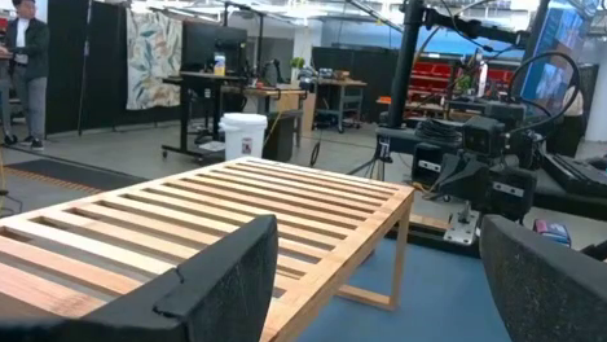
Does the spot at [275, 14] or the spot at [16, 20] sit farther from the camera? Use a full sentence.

Between the spot at [275, 14] and the spot at [16, 20], the more distant from the lens is the spot at [275, 14].

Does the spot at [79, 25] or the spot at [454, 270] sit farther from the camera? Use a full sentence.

Between the spot at [79, 25] and the spot at [454, 270], the more distant from the lens is the spot at [79, 25].

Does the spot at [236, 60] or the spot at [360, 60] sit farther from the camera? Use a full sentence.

Between the spot at [236, 60] and the spot at [360, 60], the more distant from the lens is the spot at [360, 60].

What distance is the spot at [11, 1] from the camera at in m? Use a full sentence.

Looking through the camera, the spot at [11, 1] is about 4.63 m away.

